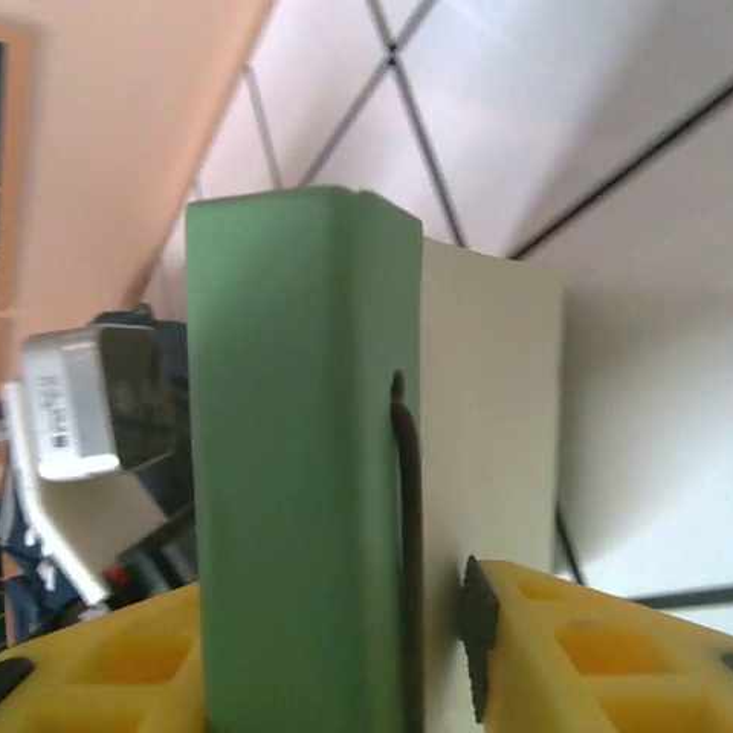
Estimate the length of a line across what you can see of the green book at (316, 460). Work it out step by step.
Real size: about 2.1 cm
Edges: (194, 460), (396, 460)
Apparent size = 396 - 194 = 202 px
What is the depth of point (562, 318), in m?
0.165
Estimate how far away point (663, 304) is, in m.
0.143
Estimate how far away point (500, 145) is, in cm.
18.3
